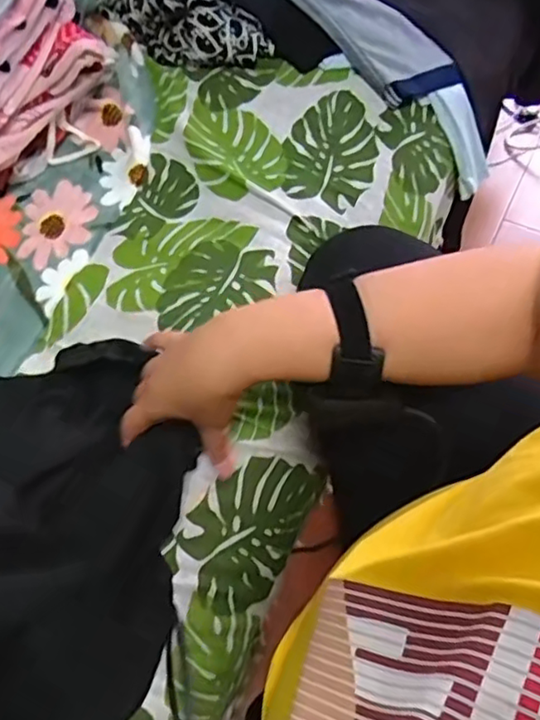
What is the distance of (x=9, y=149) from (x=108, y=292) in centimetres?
19.3

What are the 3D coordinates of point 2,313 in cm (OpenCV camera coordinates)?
(-28.4, -4.9, 65.0)

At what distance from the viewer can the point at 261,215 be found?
2.209 ft

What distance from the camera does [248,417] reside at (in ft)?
1.961

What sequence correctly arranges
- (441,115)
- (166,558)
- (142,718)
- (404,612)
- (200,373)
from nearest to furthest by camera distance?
(404,612)
(200,373)
(142,718)
(166,558)
(441,115)

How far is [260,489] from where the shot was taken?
580 mm

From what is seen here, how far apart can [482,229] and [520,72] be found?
0.368 metres

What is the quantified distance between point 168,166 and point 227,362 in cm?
37.0

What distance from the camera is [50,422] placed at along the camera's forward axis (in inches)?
20.75

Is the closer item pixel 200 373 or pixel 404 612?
pixel 404 612

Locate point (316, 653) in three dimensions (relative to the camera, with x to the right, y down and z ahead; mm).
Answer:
(22, 141, 302)

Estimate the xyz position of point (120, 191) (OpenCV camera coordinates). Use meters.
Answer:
(-0.174, -0.195, 0.711)

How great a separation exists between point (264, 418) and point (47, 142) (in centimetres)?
42.3

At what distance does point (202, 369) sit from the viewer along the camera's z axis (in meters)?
0.447

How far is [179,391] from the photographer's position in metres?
0.461

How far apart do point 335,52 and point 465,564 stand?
2.140 feet

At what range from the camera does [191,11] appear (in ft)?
2.425

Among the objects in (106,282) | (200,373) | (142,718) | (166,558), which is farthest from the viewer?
(106,282)

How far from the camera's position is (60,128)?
0.735 metres

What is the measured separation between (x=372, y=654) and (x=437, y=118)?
646 millimetres

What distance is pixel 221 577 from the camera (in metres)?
0.543

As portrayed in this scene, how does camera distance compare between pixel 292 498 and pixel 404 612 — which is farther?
pixel 292 498

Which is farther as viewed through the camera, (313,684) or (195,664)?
(195,664)
